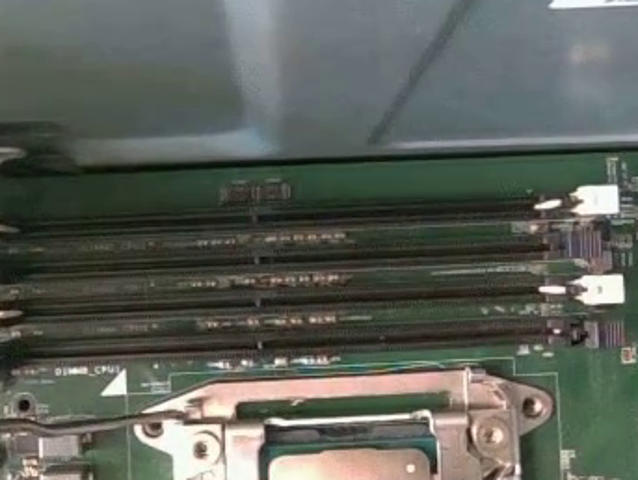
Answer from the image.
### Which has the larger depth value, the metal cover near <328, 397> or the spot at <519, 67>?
The metal cover near <328, 397>

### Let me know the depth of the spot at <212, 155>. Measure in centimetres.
18.0 centimetres

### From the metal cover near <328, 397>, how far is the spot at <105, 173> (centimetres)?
7.9 centimetres

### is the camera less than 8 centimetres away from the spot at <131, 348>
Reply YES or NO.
NO

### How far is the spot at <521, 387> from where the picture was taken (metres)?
0.183 metres

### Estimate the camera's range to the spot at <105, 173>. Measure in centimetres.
18.3 centimetres

